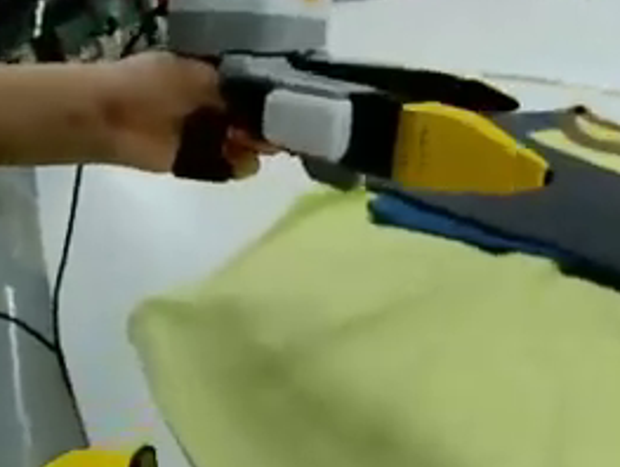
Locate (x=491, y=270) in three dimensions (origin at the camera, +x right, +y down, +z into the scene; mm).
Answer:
(110, 23, 291)

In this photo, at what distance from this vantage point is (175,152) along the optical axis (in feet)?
0.779

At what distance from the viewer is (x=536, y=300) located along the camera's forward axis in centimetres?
25.7

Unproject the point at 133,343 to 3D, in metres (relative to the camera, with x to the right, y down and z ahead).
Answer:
(-0.139, 0.082, 0.365)

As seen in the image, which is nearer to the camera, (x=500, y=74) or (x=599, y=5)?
(x=500, y=74)

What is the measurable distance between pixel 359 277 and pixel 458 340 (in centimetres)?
9.2

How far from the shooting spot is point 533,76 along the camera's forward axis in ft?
1.779

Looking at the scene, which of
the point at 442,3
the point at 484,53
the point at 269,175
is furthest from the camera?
the point at 442,3

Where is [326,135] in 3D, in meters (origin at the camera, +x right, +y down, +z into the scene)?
(0.005, -0.033, 0.169)

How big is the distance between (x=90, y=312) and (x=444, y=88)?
14.24 inches

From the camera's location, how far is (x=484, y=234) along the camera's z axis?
1.044 feet

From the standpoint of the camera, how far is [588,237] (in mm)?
273

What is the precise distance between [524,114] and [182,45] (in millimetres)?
365

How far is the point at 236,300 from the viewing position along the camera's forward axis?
35.6 centimetres

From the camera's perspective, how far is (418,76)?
240mm

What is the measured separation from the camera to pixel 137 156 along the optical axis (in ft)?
0.774

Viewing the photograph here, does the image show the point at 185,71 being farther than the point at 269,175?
No

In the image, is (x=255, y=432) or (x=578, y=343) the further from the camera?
(x=255, y=432)

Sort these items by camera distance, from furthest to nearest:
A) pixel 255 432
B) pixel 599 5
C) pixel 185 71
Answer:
pixel 599 5
pixel 255 432
pixel 185 71

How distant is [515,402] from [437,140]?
13.4 cm

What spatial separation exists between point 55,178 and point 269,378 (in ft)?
2.683

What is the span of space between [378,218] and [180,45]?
21.1cm

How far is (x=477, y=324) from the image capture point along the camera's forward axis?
26.0cm
